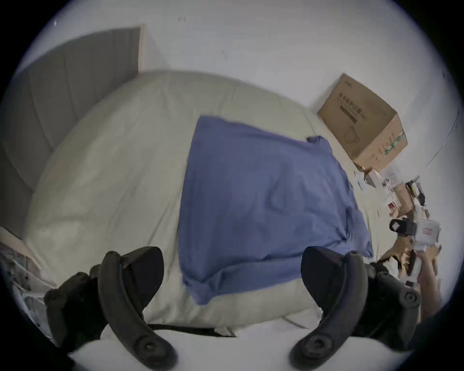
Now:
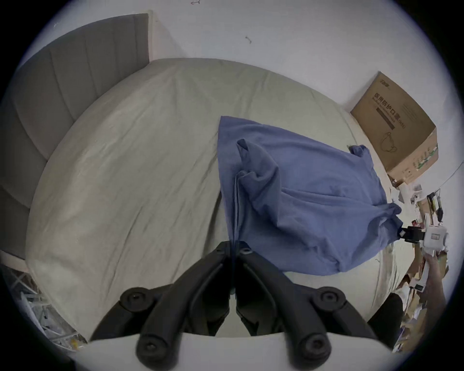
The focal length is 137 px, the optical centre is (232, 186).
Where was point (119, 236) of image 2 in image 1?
[126, 188]
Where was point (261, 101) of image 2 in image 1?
[230, 106]
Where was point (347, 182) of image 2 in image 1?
[301, 160]
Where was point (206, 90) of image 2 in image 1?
[188, 98]
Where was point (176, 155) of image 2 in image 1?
[168, 140]
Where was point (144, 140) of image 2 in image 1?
[144, 131]
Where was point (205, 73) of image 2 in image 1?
[187, 85]
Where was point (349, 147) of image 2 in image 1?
[307, 138]
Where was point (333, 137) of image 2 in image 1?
[291, 131]
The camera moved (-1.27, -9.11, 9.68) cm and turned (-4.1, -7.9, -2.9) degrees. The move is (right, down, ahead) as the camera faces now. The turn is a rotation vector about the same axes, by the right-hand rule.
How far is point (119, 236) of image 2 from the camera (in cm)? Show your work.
Same point in image 1: (126, 188)
Lens distortion: too large to triangulate
Estimated depth ≈ 14.2 cm
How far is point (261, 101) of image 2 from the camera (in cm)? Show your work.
Same point in image 1: (230, 106)
Lens distortion: too large to triangulate
Estimated depth ≈ 36.1 cm
